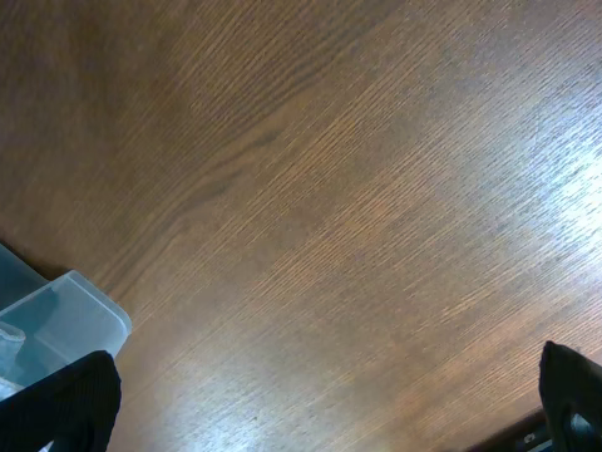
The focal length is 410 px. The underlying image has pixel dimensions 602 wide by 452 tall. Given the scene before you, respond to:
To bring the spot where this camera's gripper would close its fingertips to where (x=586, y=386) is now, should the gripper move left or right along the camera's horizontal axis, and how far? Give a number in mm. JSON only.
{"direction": "right", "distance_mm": 52}

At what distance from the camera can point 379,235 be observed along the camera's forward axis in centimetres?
28.8

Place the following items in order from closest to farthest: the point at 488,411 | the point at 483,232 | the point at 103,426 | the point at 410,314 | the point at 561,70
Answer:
the point at 103,426
the point at 561,70
the point at 483,232
the point at 410,314
the point at 488,411

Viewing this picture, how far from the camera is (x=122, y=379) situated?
37.0cm

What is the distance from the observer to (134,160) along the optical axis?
28.7 centimetres

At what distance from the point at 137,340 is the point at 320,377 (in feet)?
0.522

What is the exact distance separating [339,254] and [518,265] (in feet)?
0.421

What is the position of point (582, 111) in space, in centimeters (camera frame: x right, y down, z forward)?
(17.3, -7.0, 24.3)

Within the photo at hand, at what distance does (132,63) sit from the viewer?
10.31 inches

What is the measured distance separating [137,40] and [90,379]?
23.4 cm

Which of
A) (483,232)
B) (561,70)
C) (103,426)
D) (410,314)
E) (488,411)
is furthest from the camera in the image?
(488,411)

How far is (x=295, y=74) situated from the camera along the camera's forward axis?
254 millimetres

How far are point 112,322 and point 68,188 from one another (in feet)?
0.379

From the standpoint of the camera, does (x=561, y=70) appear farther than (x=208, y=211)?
No

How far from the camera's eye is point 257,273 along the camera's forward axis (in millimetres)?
311

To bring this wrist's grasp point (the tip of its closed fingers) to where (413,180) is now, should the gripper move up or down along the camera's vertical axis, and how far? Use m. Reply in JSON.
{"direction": "up", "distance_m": 0.065}

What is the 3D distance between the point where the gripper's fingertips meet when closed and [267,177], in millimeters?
200

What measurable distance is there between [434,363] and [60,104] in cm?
33.6

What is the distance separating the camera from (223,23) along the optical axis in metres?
0.247

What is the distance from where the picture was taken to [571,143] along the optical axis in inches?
9.86

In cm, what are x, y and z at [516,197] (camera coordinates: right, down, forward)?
(14.4, -1.9, 26.7)

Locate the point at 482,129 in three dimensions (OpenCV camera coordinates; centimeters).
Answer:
(11.5, -6.1, 25.3)

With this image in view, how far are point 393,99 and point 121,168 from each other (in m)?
0.193

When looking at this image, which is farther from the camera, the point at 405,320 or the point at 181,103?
the point at 405,320

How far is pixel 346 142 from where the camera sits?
0.266 m

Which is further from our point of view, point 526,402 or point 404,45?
point 526,402

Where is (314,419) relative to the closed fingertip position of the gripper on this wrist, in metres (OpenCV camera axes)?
(0.010, 0.139, 0.268)
